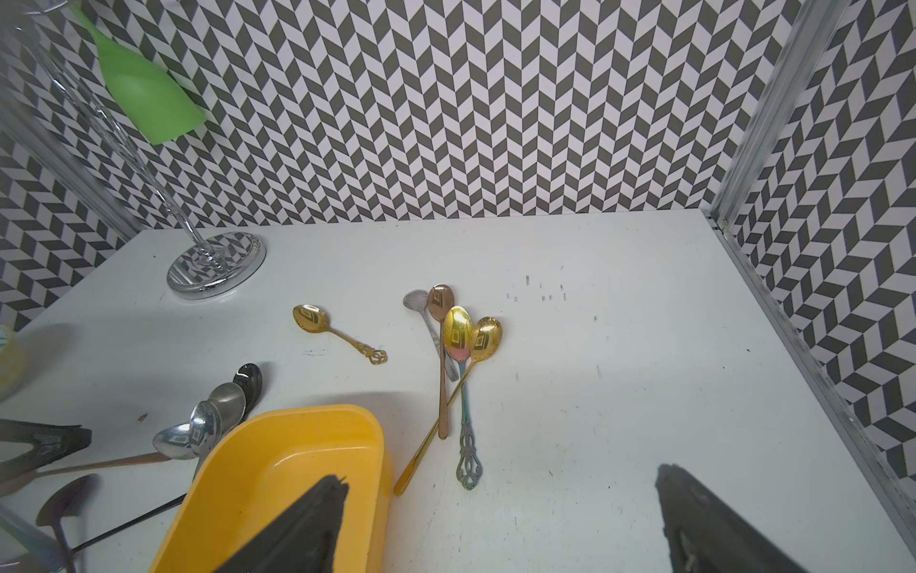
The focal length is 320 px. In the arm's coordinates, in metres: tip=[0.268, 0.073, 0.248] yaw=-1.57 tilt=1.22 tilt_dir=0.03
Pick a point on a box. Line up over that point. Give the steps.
Box: at (278, 470)
Spot straight below the gripper: below the image
Offset right in the image ≈ -0.235 m
Offset up in the image ≈ 0.077 m
Image right, in the arm's axes = (cos(yaw), sin(yaw)) = (cos(-1.57), sin(-1.57)) = (0.001, -1.000)
Image up, in the arm's axes = (-sin(yaw), cos(yaw)) = (1.000, 0.001)
Move = offset right × image right + offset up × image up = -0.235 × (0.001, -1.000) + 0.077 × (1.000, 0.001) = (0.077, 0.235) m
Target = tip + move = (0.268, 0.073) + (0.077, 0.235) = (0.345, 0.308) m
Distance to move = √(0.077² + 0.235²) = 0.247 m
Lined up before moving (within 0.02 m)? 0.247 ≥ 0.02, so no
